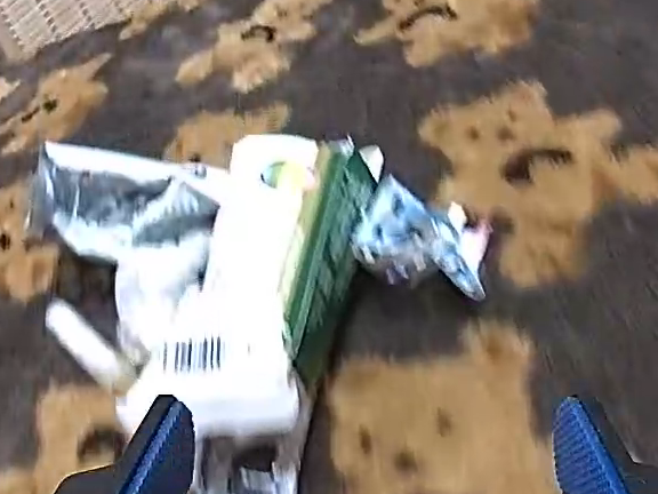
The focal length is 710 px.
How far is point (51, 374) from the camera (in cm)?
28.3
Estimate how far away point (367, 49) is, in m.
0.40
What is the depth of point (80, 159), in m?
0.29
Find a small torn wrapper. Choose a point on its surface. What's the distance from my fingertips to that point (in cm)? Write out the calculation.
Where the fingertips would meet: at (373, 428), depth ≈ 12.9 cm
Small torn wrapper: at (403, 238), depth ≈ 24.5 cm
Forward = object depth - fingertip depth = 24.5 - 12.9 = 11.6 cm
Right of the fingertips ≈ 1.1 cm
Down from the fingertips ≈ -3.5 cm
Straight-line distance = √(forward² + right² + down²) = √(11.6² + 1.1² + (-3.5)²) = 12.2 cm
